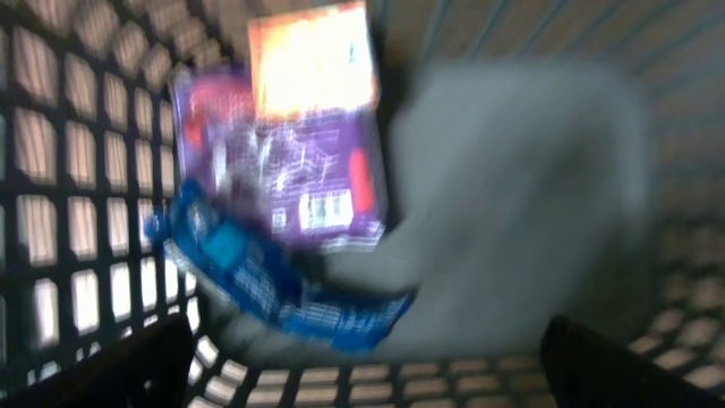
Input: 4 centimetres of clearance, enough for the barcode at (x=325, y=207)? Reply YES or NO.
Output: YES
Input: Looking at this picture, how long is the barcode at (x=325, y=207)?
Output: 3.5 centimetres
